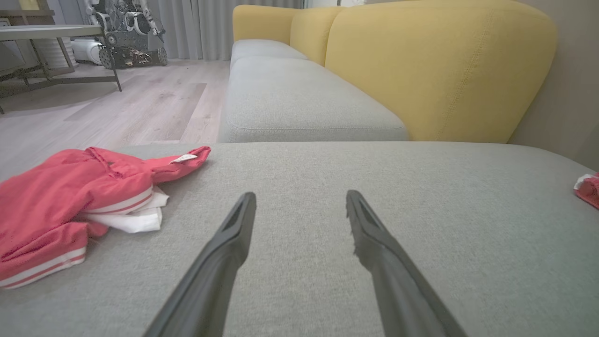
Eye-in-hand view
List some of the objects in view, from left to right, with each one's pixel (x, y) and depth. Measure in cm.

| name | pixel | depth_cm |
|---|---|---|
| wheeled robot | [126, 25] | 252.4 |
| gray curtain | [196, 29] | 307.6 |
| yellow gray sofa | [467, 70] | 56.9 |

